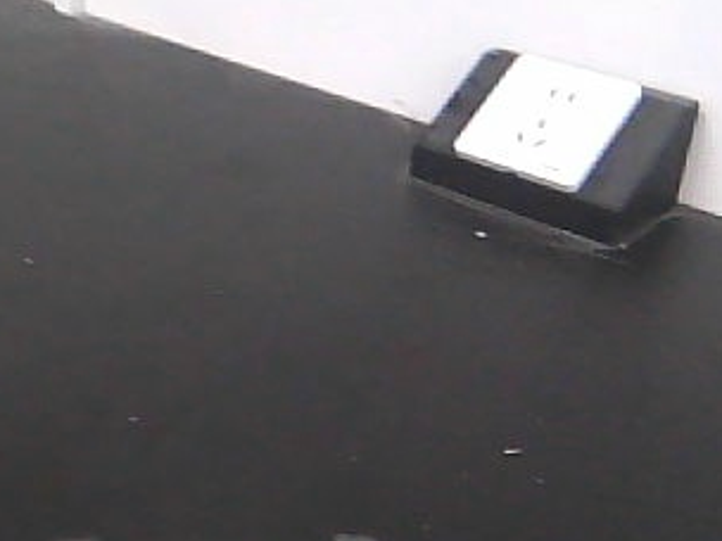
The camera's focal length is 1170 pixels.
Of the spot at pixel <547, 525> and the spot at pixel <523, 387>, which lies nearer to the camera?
The spot at pixel <547, 525>.
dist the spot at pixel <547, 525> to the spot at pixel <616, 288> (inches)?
8.4 inches.
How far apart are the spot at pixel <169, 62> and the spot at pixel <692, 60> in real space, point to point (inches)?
16.2 inches.
